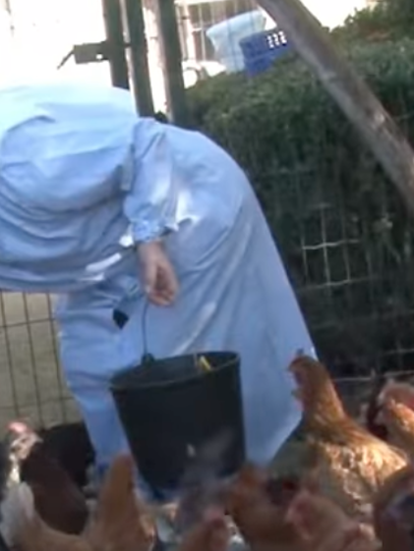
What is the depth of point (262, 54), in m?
8.61
